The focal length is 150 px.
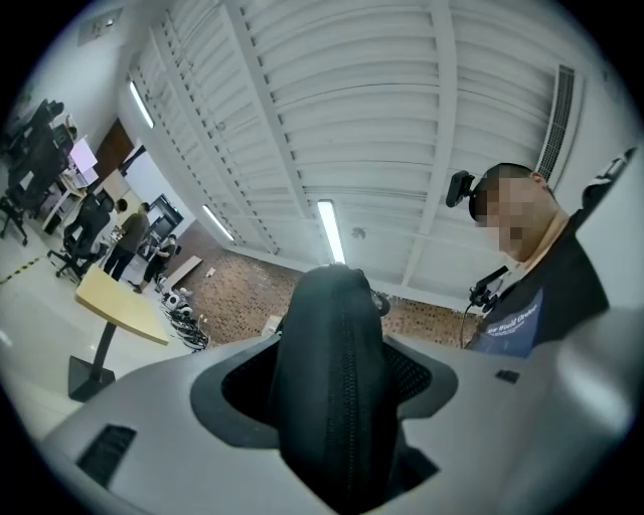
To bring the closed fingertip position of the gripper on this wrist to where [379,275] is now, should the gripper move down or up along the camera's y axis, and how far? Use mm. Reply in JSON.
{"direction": "down", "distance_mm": 277}

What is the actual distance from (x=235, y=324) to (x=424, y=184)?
152.70 inches

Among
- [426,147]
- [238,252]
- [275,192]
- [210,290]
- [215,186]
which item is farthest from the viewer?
[238,252]

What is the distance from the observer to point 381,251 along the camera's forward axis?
242.0cm

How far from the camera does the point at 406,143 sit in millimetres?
1117

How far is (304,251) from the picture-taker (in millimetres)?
3453

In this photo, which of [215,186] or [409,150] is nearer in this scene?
[409,150]

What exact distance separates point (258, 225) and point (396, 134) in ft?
9.912

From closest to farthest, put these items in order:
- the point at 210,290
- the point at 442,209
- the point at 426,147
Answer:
the point at 426,147, the point at 442,209, the point at 210,290

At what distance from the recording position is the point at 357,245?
2.555 metres

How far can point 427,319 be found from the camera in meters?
2.053

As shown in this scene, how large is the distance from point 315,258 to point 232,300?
7.148 ft

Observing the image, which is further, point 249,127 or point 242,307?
point 242,307

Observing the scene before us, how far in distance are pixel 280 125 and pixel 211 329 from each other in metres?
3.982

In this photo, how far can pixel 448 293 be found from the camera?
2.187 m

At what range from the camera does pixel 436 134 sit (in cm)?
92.6

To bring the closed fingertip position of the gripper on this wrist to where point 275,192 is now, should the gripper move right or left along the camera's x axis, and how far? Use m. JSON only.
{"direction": "left", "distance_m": 0.802}

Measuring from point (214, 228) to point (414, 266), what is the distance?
5.056 meters

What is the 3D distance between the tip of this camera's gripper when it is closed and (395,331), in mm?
2504

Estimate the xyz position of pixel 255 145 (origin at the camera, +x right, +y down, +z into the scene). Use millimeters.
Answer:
(-939, -1536, 1689)

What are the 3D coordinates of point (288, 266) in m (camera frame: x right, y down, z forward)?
(-0.827, 0.189, 3.454)

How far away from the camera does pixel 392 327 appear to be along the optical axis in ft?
6.999

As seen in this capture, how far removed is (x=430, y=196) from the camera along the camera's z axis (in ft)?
4.235

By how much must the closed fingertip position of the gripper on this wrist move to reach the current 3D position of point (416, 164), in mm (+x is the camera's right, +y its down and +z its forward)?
(896, -975, 1116)

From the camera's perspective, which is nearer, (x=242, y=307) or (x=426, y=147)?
(x=426, y=147)

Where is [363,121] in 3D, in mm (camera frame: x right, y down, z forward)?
(366, -1268, 1103)

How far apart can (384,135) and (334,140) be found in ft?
1.681
